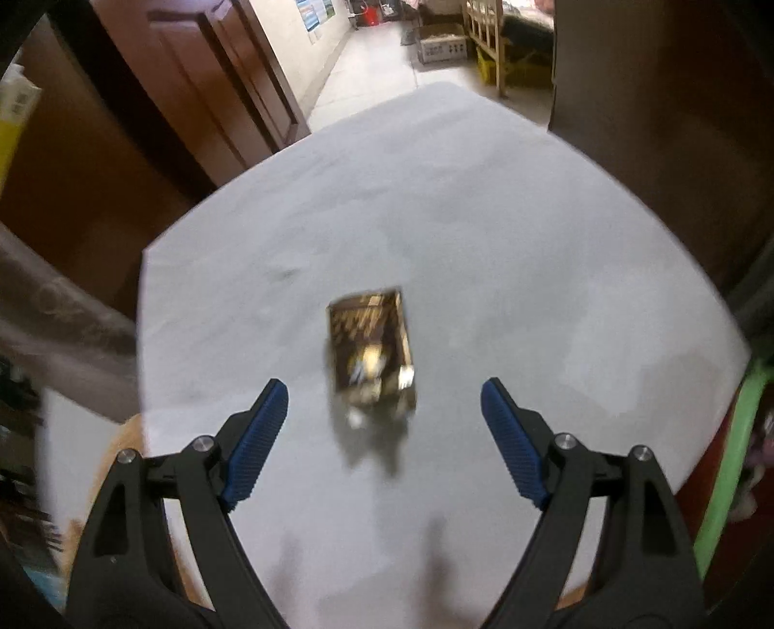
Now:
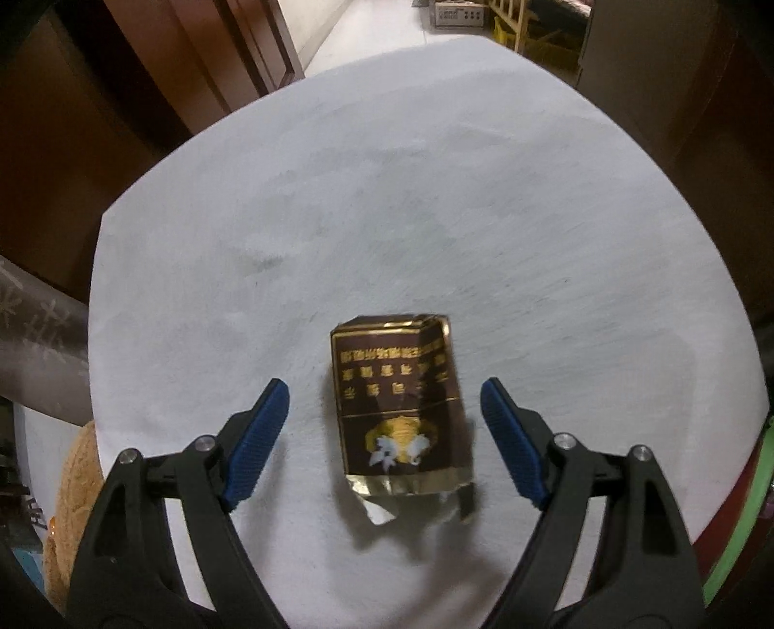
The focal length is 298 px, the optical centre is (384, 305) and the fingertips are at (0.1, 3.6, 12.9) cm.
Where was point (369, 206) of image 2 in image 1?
[362, 228]
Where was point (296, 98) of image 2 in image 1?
[301, 153]
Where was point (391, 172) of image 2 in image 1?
[378, 204]
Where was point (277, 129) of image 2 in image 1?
[290, 179]
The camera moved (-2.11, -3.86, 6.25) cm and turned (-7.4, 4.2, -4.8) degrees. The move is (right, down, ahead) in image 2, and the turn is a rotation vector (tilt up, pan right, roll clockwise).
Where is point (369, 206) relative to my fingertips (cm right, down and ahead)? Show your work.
In image 1: (362, 228)
Lens distortion: small
With the camera's turn undone = (362, 228) rotated by (7.4, -4.2, 4.8) degrees = (347, 182)
Disparity in y = 182 − 206 = -24 px
Pixels from centre = 182 − 305 = -123 px
Depth = (focal length × move down − pixels from centre × move ahead) ÷ disparity = (298 × (-3.86) − (-123) × 6.25) ÷ (-24) = (-1150.28 − (-768.75)) ÷ (-24) = -381.53 ÷ (-24) = 15.9 cm
Right of the camera ≈ -0.9 cm
Down from the camera ≈ -5.5 cm
From the fingertips = (right, down, depth) − fingertips = (-0.9, -5.5, 15.9) − (0.1, 3.6, 12.9) = (-1.0, -9.1, 3.0) cm
Would the fingertips close on that exact spot? no
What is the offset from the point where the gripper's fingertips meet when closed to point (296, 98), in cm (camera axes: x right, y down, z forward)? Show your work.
In image 1: (301, 153)
Lens distortion: too large to triangulate
Estimated depth ≈ 22.3 cm
Right of the camera ≈ -8.4 cm
Down from the camera ≈ -19.6 cm
From the fingertips = (right, down, depth) − fingertips = (-8.4, -19.6, 22.3) − (0.1, 3.6, 12.9) = (-8.5, -23.2, 9.4) cm
Would the fingertips close on that exact spot? no
